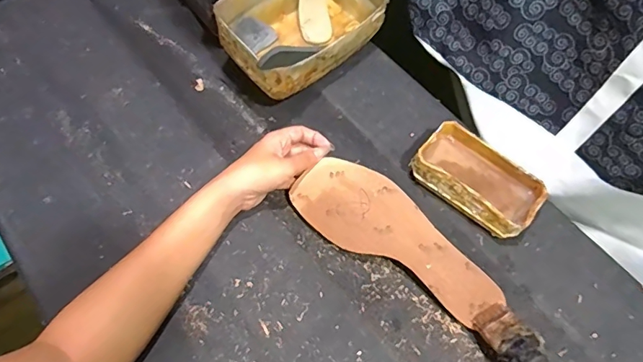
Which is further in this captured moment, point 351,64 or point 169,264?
point 351,64

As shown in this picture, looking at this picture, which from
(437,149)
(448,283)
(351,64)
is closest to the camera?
(448,283)

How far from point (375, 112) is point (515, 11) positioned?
20.1 cm

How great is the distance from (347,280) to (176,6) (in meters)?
0.429

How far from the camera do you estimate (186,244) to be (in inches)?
16.60

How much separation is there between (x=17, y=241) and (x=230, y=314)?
0.221m

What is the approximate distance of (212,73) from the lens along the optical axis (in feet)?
1.968

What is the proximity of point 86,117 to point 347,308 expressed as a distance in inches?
13.80

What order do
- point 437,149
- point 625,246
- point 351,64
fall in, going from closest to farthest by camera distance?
point 437,149
point 351,64
point 625,246

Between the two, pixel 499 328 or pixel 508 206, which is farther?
pixel 508 206

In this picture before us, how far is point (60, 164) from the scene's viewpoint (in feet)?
1.619

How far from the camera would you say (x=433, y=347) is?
44.7 cm

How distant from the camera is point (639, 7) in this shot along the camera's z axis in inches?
17.82

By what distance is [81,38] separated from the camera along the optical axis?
0.565 meters

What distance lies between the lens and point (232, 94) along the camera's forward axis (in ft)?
1.930

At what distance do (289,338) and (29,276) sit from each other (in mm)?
252

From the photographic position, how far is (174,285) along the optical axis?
417 millimetres

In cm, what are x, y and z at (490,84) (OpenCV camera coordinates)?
(21.6, -12.3, 60.0)

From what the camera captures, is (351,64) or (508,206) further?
(351,64)

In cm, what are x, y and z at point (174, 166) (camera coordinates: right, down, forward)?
(-15.6, -1.5, 49.9)

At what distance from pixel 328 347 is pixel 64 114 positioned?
1.247 feet

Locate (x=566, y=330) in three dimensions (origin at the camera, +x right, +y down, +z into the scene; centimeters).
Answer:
(23.4, 14.3, 44.9)

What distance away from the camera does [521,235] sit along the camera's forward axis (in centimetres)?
48.1
